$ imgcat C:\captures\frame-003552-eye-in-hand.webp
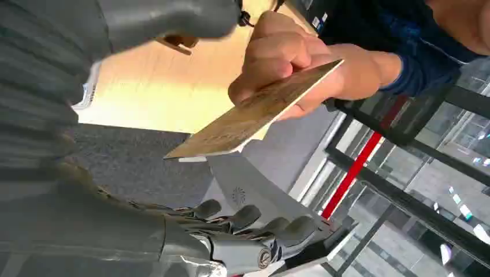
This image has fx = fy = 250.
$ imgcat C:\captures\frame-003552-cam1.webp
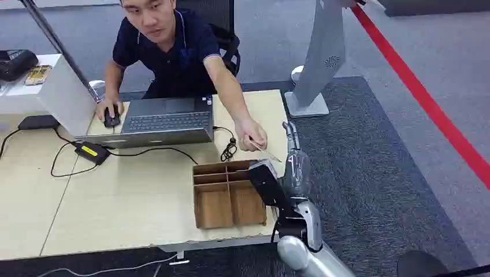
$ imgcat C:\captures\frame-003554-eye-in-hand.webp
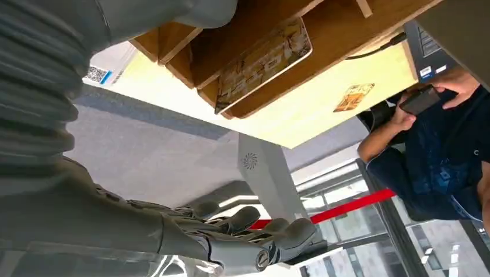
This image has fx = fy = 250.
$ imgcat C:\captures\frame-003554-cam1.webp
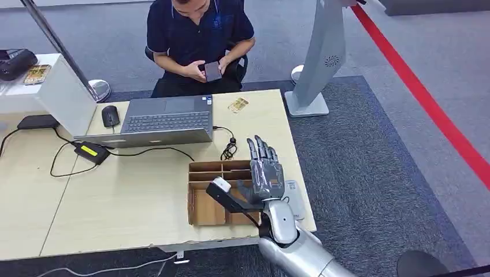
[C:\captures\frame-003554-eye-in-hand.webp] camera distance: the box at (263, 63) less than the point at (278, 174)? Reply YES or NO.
YES

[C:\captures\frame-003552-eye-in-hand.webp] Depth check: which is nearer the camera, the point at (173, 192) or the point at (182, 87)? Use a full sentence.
Between the point at (173, 192) and the point at (182, 87), the one more in the foreground is the point at (182, 87).

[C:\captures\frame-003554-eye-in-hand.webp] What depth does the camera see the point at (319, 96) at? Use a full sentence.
The point at (319, 96) appears at a camera distance of 43.2 cm.

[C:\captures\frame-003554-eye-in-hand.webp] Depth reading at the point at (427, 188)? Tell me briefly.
The point at (427, 188) is at a depth of 65.9 cm.

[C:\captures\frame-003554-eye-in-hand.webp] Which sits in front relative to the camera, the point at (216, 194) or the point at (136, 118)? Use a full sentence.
Between the point at (216, 194) and the point at (136, 118), the lens is nearest to the point at (136, 118).

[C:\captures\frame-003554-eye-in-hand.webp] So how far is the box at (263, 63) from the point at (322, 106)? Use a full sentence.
Between the box at (263, 63) and the point at (322, 106), the distance is 36.3 cm.

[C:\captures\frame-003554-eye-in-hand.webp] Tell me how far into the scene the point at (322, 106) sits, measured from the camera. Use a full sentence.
By my estimate, the point at (322, 106) is 46.4 cm from the camera.

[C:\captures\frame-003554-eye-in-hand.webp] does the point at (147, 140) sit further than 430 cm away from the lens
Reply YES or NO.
NO

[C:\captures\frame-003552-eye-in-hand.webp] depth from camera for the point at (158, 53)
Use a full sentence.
The camera is separated from the point at (158, 53) by 35.8 cm.

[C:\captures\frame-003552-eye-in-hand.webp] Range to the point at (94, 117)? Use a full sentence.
Seen from the camera, the point at (94, 117) lies at a depth of 34.2 cm.

